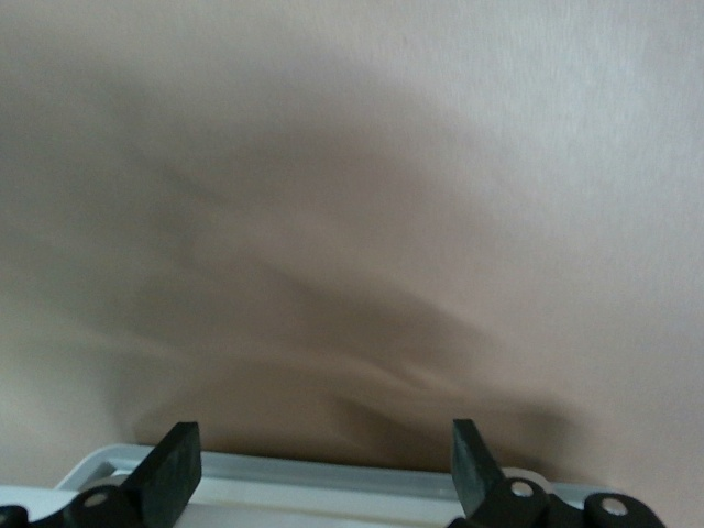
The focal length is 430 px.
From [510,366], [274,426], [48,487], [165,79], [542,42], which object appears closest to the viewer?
[542,42]

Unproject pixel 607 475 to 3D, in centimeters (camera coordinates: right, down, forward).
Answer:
(12.0, 9.8, 20.1)

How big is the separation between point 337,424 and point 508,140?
154mm

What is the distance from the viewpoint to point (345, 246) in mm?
179

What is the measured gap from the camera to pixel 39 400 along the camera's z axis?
0.806 ft

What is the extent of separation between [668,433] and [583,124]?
0.143 meters

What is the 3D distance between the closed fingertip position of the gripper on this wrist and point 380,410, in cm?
5.0

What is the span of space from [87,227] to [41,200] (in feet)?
0.078

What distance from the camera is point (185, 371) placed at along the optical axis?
0.718ft

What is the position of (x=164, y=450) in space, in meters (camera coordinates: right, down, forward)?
(-0.058, 0.055, 0.128)

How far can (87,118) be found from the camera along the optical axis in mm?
176

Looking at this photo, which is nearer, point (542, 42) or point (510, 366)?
point (542, 42)

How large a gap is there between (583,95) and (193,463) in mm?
183

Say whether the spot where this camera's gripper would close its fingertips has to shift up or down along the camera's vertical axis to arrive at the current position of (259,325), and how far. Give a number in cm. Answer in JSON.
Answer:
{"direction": "up", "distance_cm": 3.6}

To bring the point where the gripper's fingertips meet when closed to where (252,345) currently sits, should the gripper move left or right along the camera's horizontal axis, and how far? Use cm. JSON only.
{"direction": "left", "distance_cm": 3.9}

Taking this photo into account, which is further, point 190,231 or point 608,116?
point 190,231

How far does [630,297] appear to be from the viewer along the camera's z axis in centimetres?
16.7

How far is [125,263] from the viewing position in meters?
0.200

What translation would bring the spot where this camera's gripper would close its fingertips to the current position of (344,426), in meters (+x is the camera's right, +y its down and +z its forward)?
(0.005, 0.018, 0.051)

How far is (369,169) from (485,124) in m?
0.045

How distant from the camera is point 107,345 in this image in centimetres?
22.1

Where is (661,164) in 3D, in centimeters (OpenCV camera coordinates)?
(10.7, -3.7, 14.8)

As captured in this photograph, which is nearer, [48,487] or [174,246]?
[174,246]

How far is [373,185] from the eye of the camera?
167 millimetres

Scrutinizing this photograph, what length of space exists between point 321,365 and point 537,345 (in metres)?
0.097

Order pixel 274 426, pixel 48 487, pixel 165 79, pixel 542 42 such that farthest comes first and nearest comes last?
pixel 48 487, pixel 274 426, pixel 165 79, pixel 542 42

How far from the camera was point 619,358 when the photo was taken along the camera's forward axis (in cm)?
17.8
